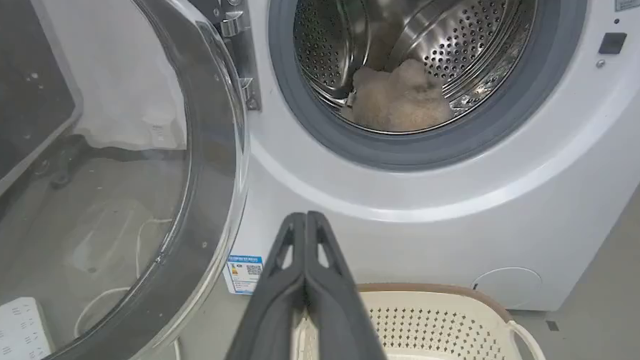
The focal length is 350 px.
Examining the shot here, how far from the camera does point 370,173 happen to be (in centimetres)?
50.6

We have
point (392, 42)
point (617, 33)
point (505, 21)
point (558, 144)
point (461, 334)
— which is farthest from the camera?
point (392, 42)

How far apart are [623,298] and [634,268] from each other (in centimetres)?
10.3

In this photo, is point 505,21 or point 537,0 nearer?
point 537,0

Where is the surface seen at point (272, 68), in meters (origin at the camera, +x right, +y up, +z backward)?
(-0.058, 0.136, -0.433)

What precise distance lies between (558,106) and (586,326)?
17.87 inches

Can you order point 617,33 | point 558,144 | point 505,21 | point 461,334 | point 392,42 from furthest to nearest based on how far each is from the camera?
1. point 392,42
2. point 505,21
3. point 461,334
4. point 558,144
5. point 617,33

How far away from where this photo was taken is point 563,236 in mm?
513

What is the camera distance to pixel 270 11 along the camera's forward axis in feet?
1.311

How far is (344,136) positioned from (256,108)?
0.123 meters

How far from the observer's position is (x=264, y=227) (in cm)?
56.0

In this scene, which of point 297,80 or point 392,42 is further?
point 392,42

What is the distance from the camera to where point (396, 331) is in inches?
22.50

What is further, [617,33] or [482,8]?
[482,8]

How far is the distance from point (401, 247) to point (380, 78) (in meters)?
0.339

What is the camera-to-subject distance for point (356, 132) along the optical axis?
504 mm

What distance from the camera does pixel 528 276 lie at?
569mm

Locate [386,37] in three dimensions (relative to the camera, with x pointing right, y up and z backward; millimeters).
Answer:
(141, 301, -759)

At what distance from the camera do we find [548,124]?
0.442 m

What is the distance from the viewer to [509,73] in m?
0.466

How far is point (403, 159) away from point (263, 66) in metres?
0.223

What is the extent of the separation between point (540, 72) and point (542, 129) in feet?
0.248

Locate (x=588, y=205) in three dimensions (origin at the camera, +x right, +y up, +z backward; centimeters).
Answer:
(37.0, -3.5, -47.8)
